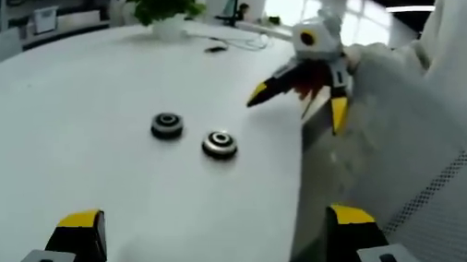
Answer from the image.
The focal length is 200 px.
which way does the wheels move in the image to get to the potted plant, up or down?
up
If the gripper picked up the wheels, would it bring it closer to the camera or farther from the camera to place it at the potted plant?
farther
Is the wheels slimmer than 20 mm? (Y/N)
N
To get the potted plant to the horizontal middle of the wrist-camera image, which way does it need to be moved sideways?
right
